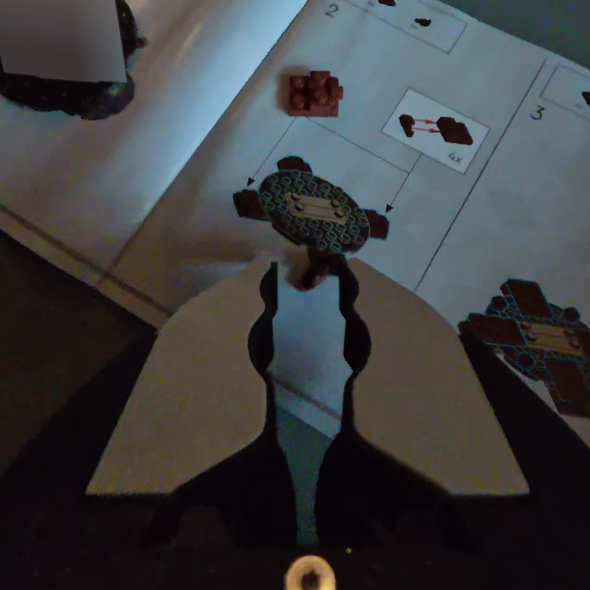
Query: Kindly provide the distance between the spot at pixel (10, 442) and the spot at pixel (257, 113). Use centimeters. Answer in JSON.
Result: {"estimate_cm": 15.0}
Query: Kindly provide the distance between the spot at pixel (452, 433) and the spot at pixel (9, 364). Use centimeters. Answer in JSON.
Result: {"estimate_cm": 15.3}
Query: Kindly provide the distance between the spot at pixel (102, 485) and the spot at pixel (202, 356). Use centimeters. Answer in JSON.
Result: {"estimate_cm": 3.0}
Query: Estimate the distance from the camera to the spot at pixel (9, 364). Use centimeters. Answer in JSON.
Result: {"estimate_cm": 15.4}
